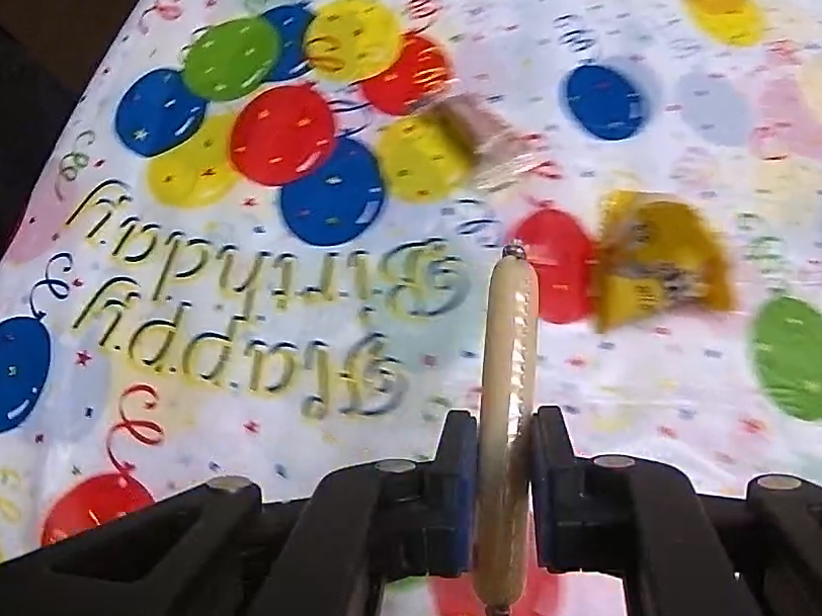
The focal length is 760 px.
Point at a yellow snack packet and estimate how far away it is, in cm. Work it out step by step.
Pixel: (663, 260)
Edge pixels: (646, 193), (665, 310)
Span in pixels = √((665 − 646)² + (310 − 193)²) = 119 px
Real span ≈ 4.2 cm
Depth = focal length × real span ÷ span in pixels = 760 × 4.2 ÷ 119 = 26.8 cm
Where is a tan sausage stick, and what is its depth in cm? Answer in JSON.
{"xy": [511, 296], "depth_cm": 14.5}
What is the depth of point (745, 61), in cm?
36.8
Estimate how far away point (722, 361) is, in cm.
27.6
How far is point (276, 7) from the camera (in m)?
0.342
